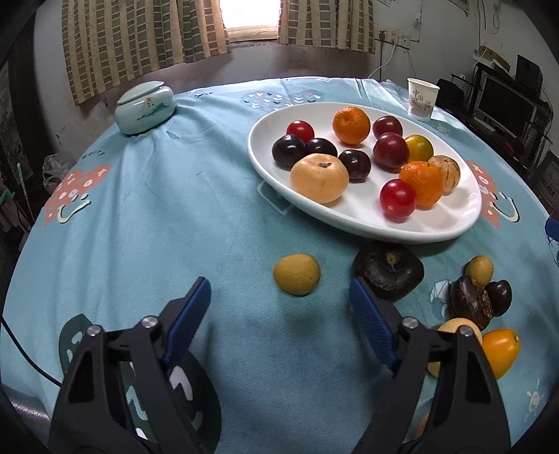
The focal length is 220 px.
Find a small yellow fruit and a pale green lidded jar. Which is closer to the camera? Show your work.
Small yellow fruit: pixel (296, 274), depth ≈ 12.0 cm
Pale green lidded jar: pixel (144, 107), depth ≈ 30.1 cm
Comparison: 12.0 < 30.1
Answer: small yellow fruit
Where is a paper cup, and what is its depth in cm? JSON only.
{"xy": [422, 99], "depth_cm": 30.9}
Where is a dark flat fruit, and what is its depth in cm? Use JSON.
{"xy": [389, 271], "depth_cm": 11.6}
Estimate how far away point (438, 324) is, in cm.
10.5
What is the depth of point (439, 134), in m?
0.296
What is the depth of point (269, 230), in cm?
16.4
